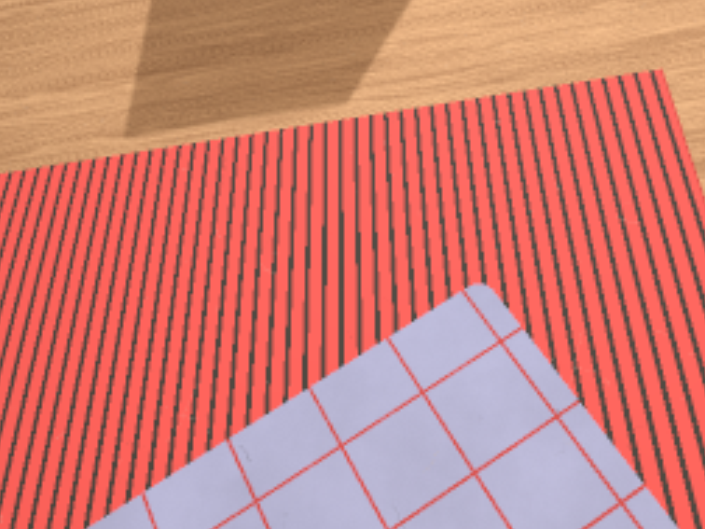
<question>Tell me whether pixel <71, 502> is closer to the camera than pixel <183, 118>.</question>
<answer>Yes.</answer>
<question>Tell me whether pixel <138, 505> is closer to the camera than pixel <138, 121>.</question>
<answer>Yes.</answer>
<question>Tell me whether pixel <79, 348> is closer to the camera than pixel <6, 205>.</question>
<answer>Yes.</answer>
<question>Checking: how far is pixel <79, 348> from pixel <138, 121> (cm)?</question>
<answer>126.3</answer>
